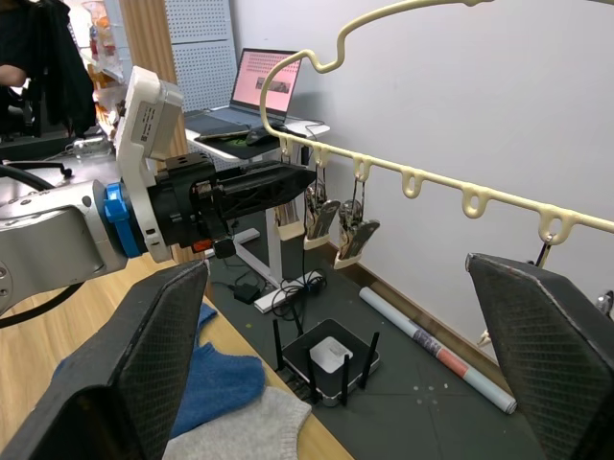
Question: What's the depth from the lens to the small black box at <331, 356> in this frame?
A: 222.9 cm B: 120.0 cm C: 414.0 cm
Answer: B

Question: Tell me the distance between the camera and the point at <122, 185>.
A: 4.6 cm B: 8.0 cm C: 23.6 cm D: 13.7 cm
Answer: C

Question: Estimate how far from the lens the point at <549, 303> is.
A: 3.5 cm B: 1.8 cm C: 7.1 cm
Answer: C

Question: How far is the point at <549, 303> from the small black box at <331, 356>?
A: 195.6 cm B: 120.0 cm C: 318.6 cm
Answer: B

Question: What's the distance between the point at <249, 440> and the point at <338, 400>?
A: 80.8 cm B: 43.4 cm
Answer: A

